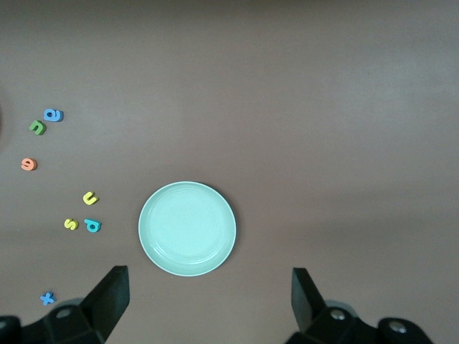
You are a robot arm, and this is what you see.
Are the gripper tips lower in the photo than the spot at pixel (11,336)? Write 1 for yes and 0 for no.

0

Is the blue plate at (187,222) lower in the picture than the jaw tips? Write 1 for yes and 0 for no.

0

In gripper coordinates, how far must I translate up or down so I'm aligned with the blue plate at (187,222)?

down: 91 mm

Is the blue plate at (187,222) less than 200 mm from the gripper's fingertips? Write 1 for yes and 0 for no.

0

